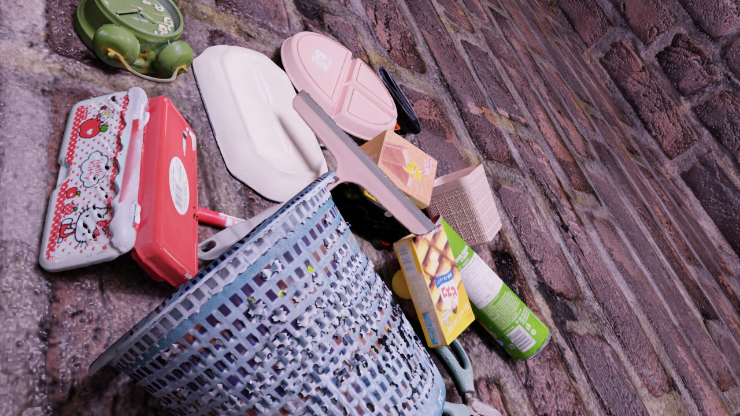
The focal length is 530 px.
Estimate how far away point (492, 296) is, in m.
0.730
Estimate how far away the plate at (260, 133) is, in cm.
71.2
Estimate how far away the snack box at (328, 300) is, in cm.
54.7
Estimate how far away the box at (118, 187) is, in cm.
50.8
